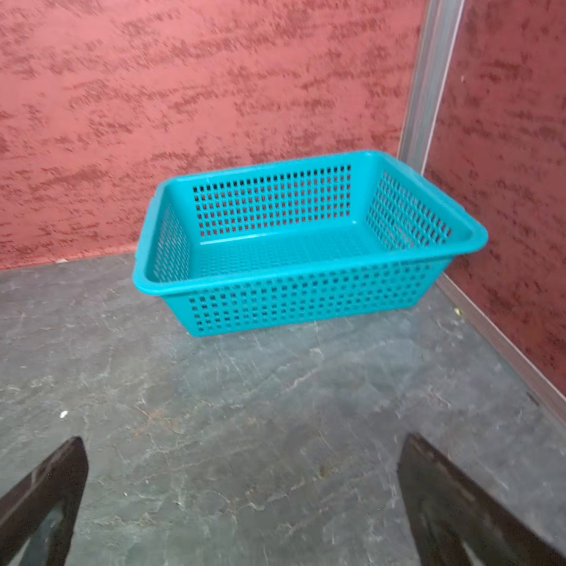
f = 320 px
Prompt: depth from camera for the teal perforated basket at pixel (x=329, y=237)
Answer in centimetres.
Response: 51.1 cm

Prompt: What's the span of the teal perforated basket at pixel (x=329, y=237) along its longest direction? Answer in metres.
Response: 0.349 m

